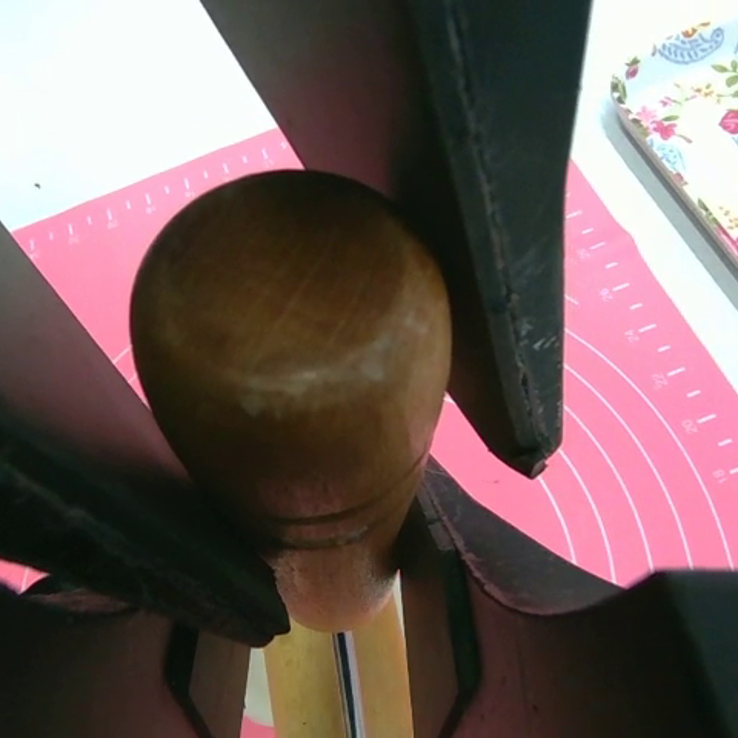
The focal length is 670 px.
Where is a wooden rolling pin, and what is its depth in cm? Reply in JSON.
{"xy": [292, 337], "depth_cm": 5.1}
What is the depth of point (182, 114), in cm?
33.3
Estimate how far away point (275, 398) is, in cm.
5.1
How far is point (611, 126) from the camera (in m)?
0.289
